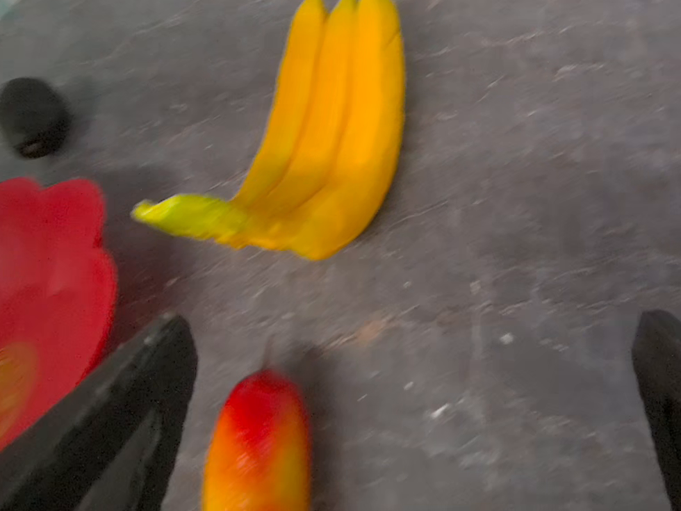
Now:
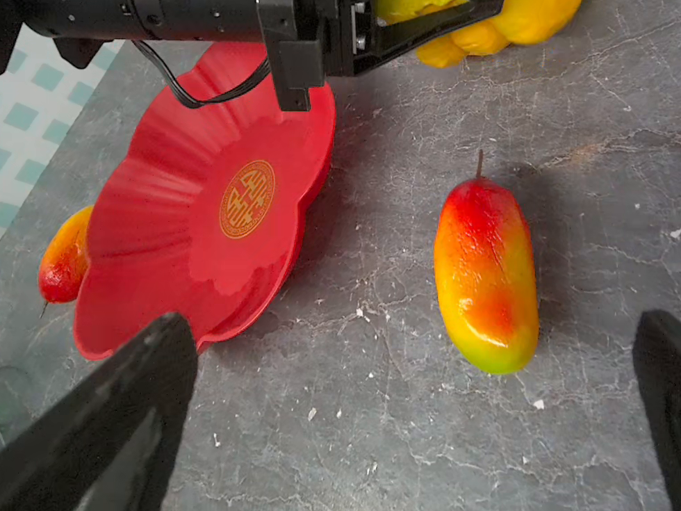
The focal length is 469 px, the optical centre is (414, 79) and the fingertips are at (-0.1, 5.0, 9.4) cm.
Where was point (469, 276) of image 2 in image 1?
[236, 497]
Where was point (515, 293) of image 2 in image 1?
[282, 508]
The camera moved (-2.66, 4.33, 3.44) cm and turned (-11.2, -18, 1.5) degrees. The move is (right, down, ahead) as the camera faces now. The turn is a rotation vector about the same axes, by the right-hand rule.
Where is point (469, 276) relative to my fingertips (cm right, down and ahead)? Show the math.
In image 1: (236, 497)
Lens distortion: small, but non-square pixels can throw off triangulation
Depth by eye ≈ 20.6 cm
Right of the camera ≈ 2.4 cm
Down from the camera ≈ 8.1 cm
From the fingertips = (right, down, depth) - fingertips = (2.4, 8.1, 20.6) - (-0.1, 5.0, 9.4) = (2.5, 3.1, 11.2) cm
If I closed now, would that point be between the fingertips? no
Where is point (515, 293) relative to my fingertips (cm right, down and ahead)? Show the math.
In image 1: (282, 508)
Lens distortion: small
Corrected for the turn = (282, 508) rotated by (11.2, 18, -1.5) degrees = (449, 355)
Shift in x = 449 - 515 = -66 px
Pixels from centre = 449 - 414 = 35 px
Depth = (focal length * move right - pixels from centre * move ahead) / shift = (469 * (-2.66) - 35 * 3.44) / (-66) = (-1247.54 - 120.4) / (-66) = -1367.94 / (-66) = 20.7 cm
Right of the camera ≈ 4.5 cm
Down from the camera ≈ 8.9 cm
From the fingertips = (right, down, depth) - fingertips = (4.5, 8.9, 20.7) - (-0.1, 5.0, 9.4) = (4.6, 3.9, 11.3) cm
If I closed now, would that point be between the fingertips? no
